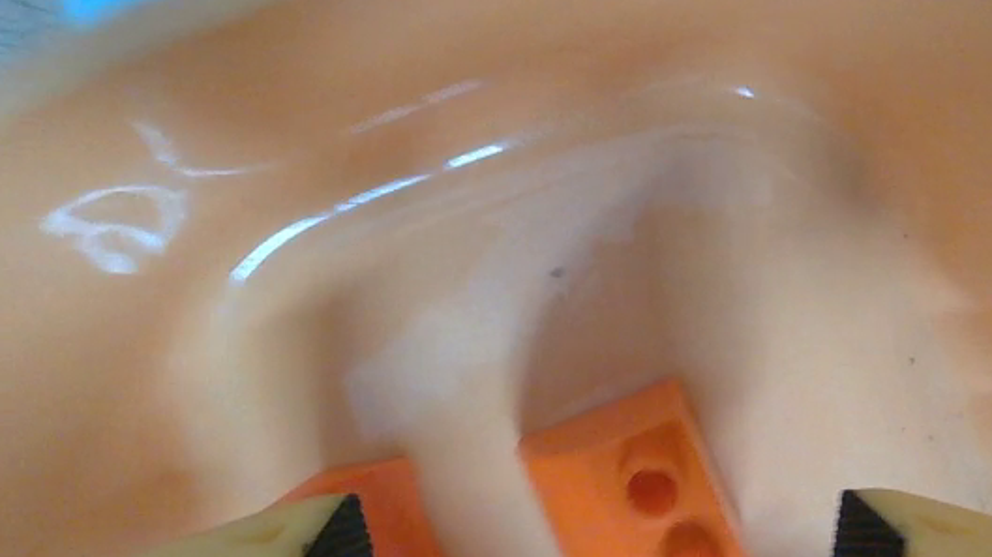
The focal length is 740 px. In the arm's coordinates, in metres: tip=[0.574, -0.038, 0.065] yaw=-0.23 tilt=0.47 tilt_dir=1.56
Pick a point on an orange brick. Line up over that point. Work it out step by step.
Orange brick: pixel (646, 520)
Going straight down, the gripper lands at: (614, 488)
Offset right in the picture ~ 0.005 m
Offset up in the picture ~ -0.004 m
Picture right, in the arm's axes = (cos(yaw), sin(yaw)) = (cos(-0.23), sin(-0.23)) = (0.974, -0.228)
Picture up, in the arm's axes = (-sin(yaw), cos(yaw)) = (0.228, 0.974)
Move = offset right * picture right + offset up * picture up = 0.005 * (0.974, -0.228) + (-0.004) * (0.228, 0.974) = (0.004, -0.005) m
Target = tip + move = (0.574, -0.038) + (0.004, -0.005) = (0.578, -0.043) m
Distance to move = sqrt(0.004**2 + (-0.005)**2) = 0.006 m
Lined up to begin with (within 0.02 m)? 0.006 < 0.02, so yes
